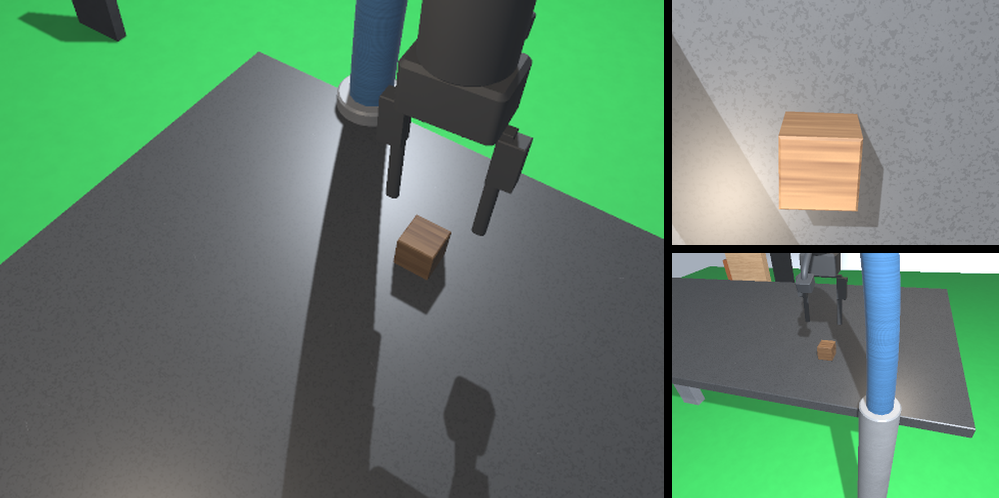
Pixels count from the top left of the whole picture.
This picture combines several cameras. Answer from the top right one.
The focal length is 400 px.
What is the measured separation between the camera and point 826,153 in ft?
0.66

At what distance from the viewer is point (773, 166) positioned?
25.0 cm

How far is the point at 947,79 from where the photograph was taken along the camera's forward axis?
23.4 cm

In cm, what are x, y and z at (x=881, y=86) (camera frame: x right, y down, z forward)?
(2.7, -2.1, 23.5)

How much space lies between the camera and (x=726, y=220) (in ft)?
0.86

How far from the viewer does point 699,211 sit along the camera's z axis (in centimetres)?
25.9

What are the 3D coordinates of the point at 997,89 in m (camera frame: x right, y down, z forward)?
(0.096, -0.019, 0.237)

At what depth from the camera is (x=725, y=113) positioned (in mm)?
238

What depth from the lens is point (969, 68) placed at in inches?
9.15

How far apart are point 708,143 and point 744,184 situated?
0.03 meters

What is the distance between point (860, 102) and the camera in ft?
0.78

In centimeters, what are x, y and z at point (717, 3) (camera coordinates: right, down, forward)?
(-6.4, -6.4, 21.7)

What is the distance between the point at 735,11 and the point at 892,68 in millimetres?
92

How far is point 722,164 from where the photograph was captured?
24.9 centimetres

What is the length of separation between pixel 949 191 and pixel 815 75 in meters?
0.12
